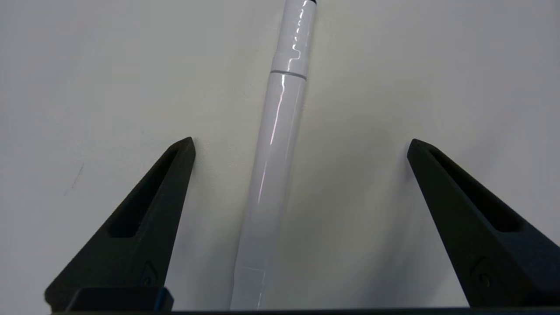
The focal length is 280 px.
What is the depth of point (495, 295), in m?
0.073
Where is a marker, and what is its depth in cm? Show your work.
Location: (273, 166)
Edges: (256, 151), (292, 158)
Apparent span = sqrt((292 - 256)**2 + (158 - 151)**2) = 37 px
Physical span ~ 1.7 cm
Depth = focal length * physical span / apparent span = 280 * 1.7 / 37 = 12.9 cm
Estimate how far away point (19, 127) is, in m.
0.128
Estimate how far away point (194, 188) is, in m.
0.131
